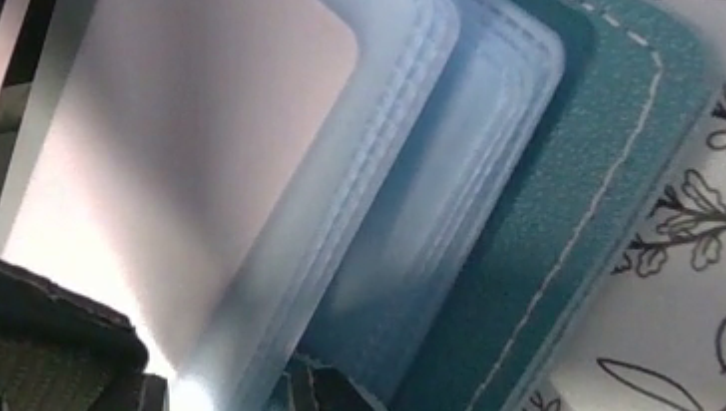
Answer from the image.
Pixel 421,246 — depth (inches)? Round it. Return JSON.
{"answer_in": 3}

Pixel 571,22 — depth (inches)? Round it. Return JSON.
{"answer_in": 3}

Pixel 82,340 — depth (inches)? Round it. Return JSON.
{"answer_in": 3}

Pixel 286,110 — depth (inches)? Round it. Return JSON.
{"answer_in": 3}

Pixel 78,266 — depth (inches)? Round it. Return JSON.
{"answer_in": 5}

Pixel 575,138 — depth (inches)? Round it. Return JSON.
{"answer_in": 3}

